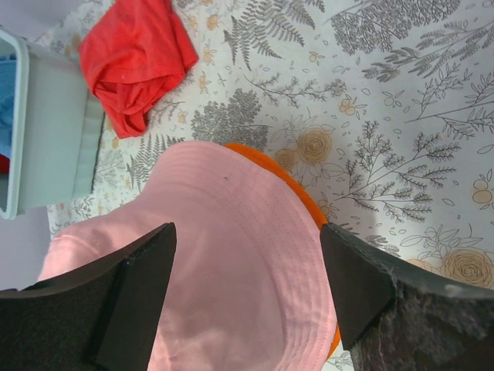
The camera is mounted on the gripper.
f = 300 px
Which direction of camera yaw, left or right, would bring the red cloth @ (137, 53) closer to the middle of the image? Answer: left
Sorting the image centre and the red cloth @ (137, 53) by x ascending, which comes first, the object or the centre? Answer: the object
